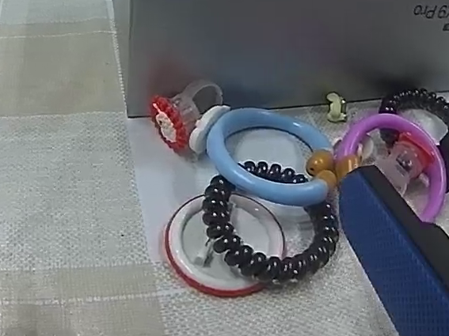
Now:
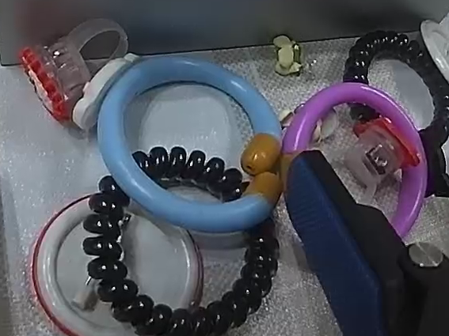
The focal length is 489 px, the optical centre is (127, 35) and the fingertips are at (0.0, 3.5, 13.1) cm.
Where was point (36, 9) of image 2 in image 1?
[160, 72]
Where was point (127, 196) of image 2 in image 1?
[232, 188]
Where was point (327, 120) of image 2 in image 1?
[366, 142]
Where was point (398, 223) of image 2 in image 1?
[429, 214]
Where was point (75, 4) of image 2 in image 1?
[187, 68]
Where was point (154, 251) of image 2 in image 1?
[249, 228]
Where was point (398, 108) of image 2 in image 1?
[418, 128]
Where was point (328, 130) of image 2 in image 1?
[368, 149]
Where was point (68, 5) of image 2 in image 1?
[183, 71]
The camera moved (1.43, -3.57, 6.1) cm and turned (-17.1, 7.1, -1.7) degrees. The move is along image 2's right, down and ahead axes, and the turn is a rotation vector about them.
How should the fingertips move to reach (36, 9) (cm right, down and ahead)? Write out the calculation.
Match in image 1: (160, 72)
Lens distortion: small
With the camera's turn undone = (160, 72) rotated by (17.1, -7.1, 1.7) degrees = (100, -76)
Shift in y = -76 - 9 = -85 px
Pixels from centre = -76 - 35 = -111 px
Depth = (focal length · move down - pixels from centre · move ahead) / shift = (489 · (-3.57) - (-111) · 6.1) / (-85) = (-1745.73 - (-677.1)) / (-85) = -1068.63 / (-85) = 12.6 cm
Right of the camera = (x - centre x) · depth / focal length = (36 - 127) · 12.6 / 489 = -2.3 cm
Down from the camera = (y - centre y) · depth / focal length = (9 - 35) · 12.6 / 489 = -0.7 cm
From the fingertips = (right, down, depth) - fingertips = (-2.3, -0.7, 12.6) - (0.0, 3.5, 13.1) = (-2.3, -4.2, -0.5) cm
If I closed now, would that point be between the fingertips? no
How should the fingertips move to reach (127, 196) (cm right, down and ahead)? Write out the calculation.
Match in image 1: (232, 188)
Lens distortion: large, but it has little effect on this depth
With the camera's turn undone = (232, 188) rotated by (17.1, -7.1, 1.7) degrees = (164, 38)
Shift in y = 38 - 196 = -158 px
Pixels from centre = 38 - 35 = 3 px
Depth = (focal length · move down - pixels from centre · move ahead) / shift = (489 · (-3.57) - 3 · 6.1) / (-158) = (-1745.73 - 18.3) / (-158) = -1764.03 / (-158) = 11.2 cm
Right of the camera = (x - centre x) · depth / focal length = (127 - 127) · 11.2 / 489 = 0.0 cm
Down from the camera = (y - centre y) · depth / focal length = (196 - 35) · 11.2 / 489 = 3.7 cm
From the fingertips = (right, down, depth) - fingertips = (0.0, 3.7, 11.2) - (0.0, 3.5, 13.1) = (0.0, 0.2, -1.9) cm
If I closed now, would that point be between the fingertips? yes
